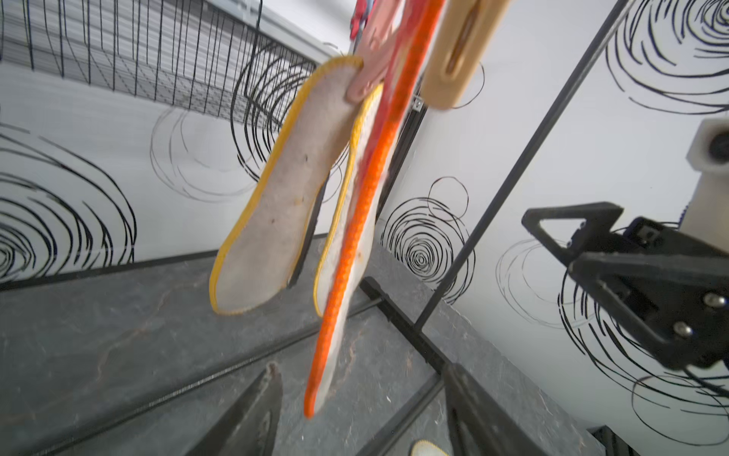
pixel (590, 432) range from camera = 21.8in
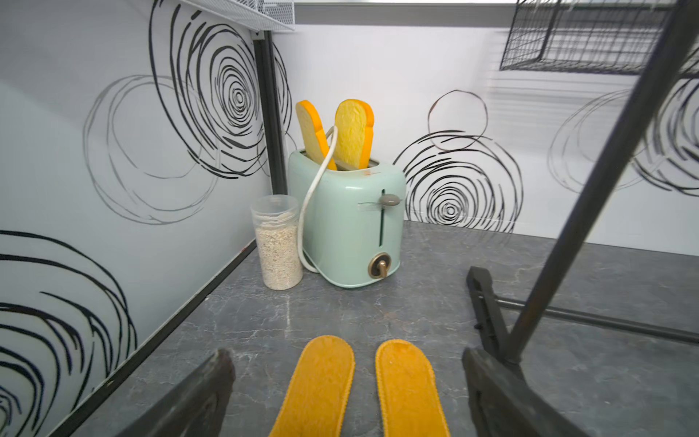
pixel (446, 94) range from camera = 20.0in
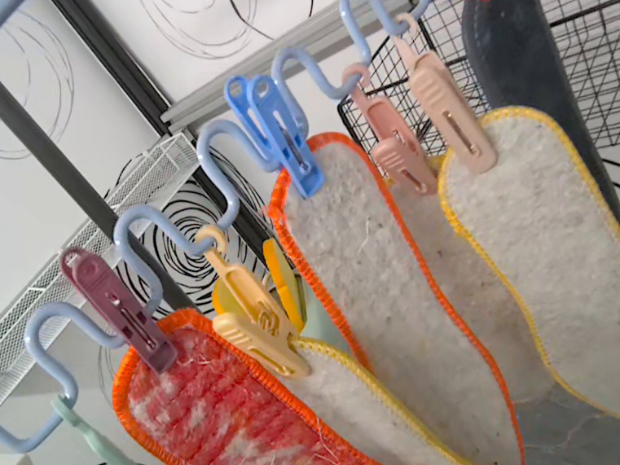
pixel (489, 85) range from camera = 10.7in
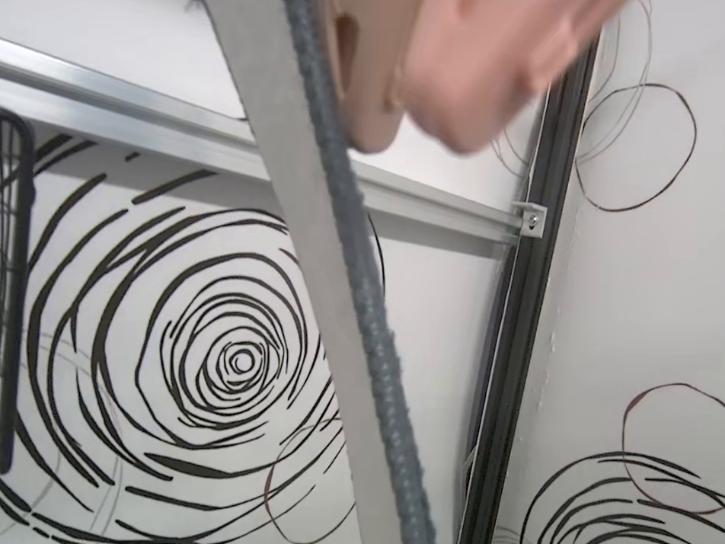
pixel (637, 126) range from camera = 19.8in
